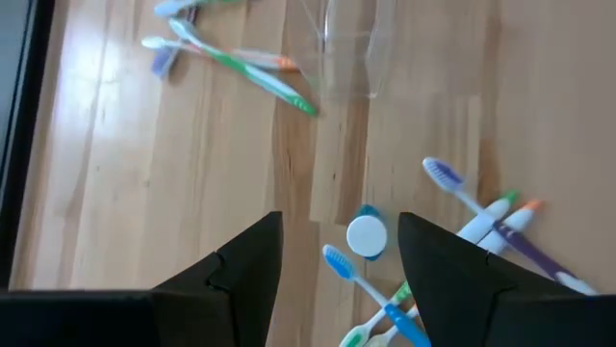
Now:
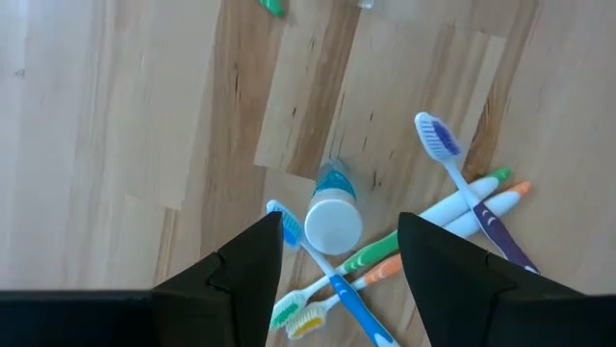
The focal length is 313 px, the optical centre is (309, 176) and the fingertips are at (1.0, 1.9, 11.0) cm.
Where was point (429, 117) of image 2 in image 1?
[433, 159]
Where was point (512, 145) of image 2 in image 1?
[513, 171]
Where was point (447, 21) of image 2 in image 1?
[432, 93]
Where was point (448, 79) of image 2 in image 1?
[444, 132]
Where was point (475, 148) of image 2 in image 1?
[483, 180]
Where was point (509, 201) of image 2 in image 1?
[525, 217]
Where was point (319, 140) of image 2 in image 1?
[356, 194]
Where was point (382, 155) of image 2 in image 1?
[407, 198]
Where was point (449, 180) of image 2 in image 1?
[467, 208]
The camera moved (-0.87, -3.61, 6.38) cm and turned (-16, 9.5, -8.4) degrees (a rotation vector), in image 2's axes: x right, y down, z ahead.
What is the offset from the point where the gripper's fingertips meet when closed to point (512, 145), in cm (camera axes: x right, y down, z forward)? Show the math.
Same point in image 1: (513, 171)
Lens distortion: small
With the camera's turn undone = (513, 171) rotated by (16, -9.5, 8.4) degrees = (455, 111)
Parallax in x = 455 − 512 = -57 px
Pixels from centre = 455 − 309 = 146 px
Depth = (focal length × move right − pixels from centre × move ahead) ÷ parallax = (313 × (-0.87) − 146 × 6.38) ÷ (-57) = (-272.31 − 931.48) ÷ (-57) = -1203.79 ÷ (-57) = 21.1 cm
Right of the camera = (x − centre x) × depth ÷ focal length = (512 − 309) × 21.1 ÷ 313 = 13.7 cm
Down from the camera = (y − centre y) × depth ÷ focal length = (145 − 176) × 21.1 ÷ 313 = -2.1 cm
Offset = (right, down, depth) − fingertips = (13.7, -2.1, 21.1) − (1.0, 1.9, 11.0) = (12.7, -4.0, 10.1) cm
Between the fingers? no
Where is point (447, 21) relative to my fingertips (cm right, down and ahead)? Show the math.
Same point in image 1: (432, 93)
Lens distortion: small
With the camera's turn undone = (432, 93) rotated by (16, -9.5, 8.4) degrees = (403, 15)
Parallax in x = 403 − 447 = -44 px
Pixels from centre = 403 − 309 = 94 px
Depth = (focal length × move right − pixels from centre × move ahead) ÷ parallax = (313 × (-0.87) − 94 × 6.38) ÷ (-44) = (-272.31 − 599.72) ÷ (-44) = -872.03 ÷ (-44) = 19.8 cm
Right of the camera = (x − centre x) × depth ÷ focal length = (447 − 309) × 19.8 ÷ 313 = 8.7 cm
Down from the camera = (y − centre y) × depth ÷ focal length = (21 − 176) × 19.8 ÷ 313 = -9.8 cm
Offset = (right, down, depth) − fingertips = (8.7, -9.8, 19.8) − (1.0, 1.9, 11.0) = (7.7, -11.7, 8.8) cm
Between the fingers? no
